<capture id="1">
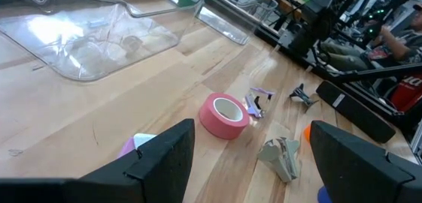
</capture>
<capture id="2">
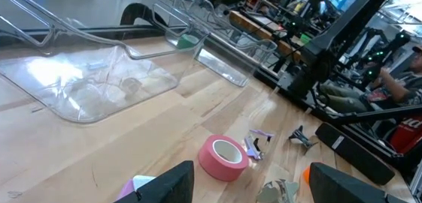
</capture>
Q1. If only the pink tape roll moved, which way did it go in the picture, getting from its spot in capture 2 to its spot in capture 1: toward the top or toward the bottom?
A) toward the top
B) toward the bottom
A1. A)

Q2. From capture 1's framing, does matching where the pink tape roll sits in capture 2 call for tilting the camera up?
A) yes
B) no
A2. A)

